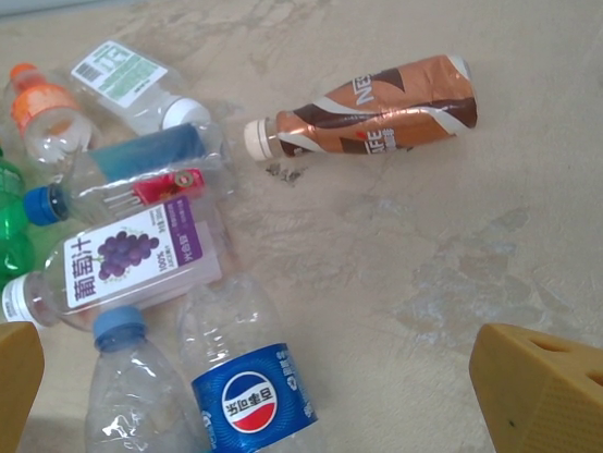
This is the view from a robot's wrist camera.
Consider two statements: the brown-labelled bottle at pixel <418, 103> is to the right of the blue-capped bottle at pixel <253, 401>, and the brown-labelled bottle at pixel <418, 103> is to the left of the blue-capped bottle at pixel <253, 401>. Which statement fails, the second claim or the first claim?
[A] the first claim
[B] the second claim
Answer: B
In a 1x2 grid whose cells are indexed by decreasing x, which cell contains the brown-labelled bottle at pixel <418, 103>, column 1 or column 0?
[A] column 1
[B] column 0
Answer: B
